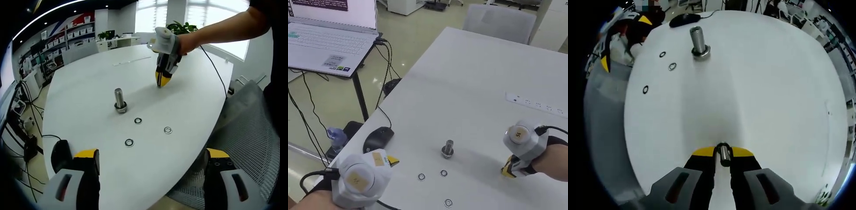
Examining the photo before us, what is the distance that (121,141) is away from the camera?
0.210 metres

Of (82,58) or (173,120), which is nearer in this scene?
(173,120)

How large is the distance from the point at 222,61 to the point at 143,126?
1613 mm

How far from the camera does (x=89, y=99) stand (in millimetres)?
322

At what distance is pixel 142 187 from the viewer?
0.135 meters

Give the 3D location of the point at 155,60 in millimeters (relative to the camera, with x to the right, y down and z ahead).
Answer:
(99, -306, 633)

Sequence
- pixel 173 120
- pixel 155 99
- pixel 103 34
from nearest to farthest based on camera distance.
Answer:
1. pixel 173 120
2. pixel 155 99
3. pixel 103 34

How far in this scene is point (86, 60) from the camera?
751 millimetres

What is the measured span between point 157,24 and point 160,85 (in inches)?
156.89

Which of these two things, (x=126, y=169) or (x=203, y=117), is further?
(x=203, y=117)

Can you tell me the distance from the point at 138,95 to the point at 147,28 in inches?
169.65

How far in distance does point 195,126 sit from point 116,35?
161.18 inches

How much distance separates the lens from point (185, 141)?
0.664 ft

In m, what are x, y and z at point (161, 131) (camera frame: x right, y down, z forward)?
(0.050, 0.063, 0.228)

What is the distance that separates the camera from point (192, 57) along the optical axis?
2.657 ft

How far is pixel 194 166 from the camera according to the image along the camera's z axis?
6.14 inches

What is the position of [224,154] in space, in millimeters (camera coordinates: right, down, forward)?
(86, 52, 67)

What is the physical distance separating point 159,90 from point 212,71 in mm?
560

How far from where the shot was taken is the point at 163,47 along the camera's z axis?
0.749 ft

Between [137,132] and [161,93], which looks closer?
[137,132]

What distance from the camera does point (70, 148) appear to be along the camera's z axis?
18.5 cm

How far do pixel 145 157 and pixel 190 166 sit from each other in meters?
0.097

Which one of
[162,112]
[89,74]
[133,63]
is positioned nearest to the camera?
[162,112]
